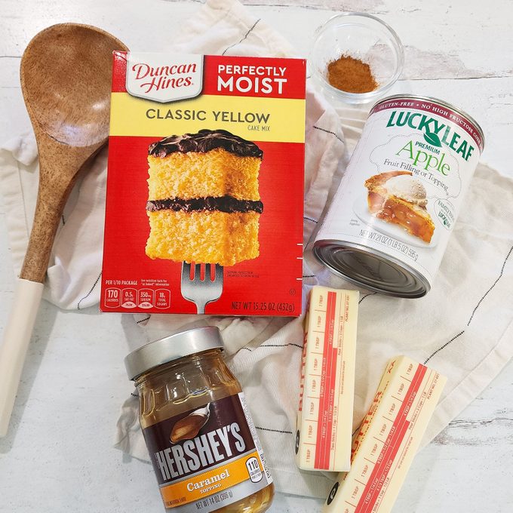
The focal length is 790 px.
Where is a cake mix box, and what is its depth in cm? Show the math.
Position in the image: (204, 185)
Edges: (200, 311), (211, 56)
Size in the image = √((211 − 200)² + (311 − 56)²) = 255 px
Real size ≈ 17.7 cm
Depth = focal length × real size / size in the image = 790 × 17.7 / 255 = 54.8 cm
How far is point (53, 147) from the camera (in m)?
0.580
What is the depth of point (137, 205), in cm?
54.5
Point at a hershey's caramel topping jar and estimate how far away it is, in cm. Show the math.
Position in the image: (198, 426)
Edges: (165, 337), (231, 512)
Size in the image = √((231 − 165)² + (512 − 337)²) = 187 px
Real size ≈ 12.1 cm
Depth = focal length × real size / size in the image = 790 × 12.1 / 187 = 51.1 cm
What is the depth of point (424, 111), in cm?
52.4
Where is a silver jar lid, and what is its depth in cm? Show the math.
Position in the image: (172, 349)
Edges: (124, 366), (220, 333)
Size in the image = √((220 − 124)² + (366 − 333)²) = 102 px
Real size ≈ 6.6 cm
Depth = focal length × real size / size in the image = 790 × 6.6 / 102 = 51.1 cm
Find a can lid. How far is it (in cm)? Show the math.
Position in the image: (370, 268)
Edges: (314, 247), (428, 291)
Size in the image = √((428 − 314)² + (291 − 247)²) = 122 px
Real size ≈ 8.8 cm
Depth = focal length × real size / size in the image = 790 × 8.8 / 122 = 57.0 cm
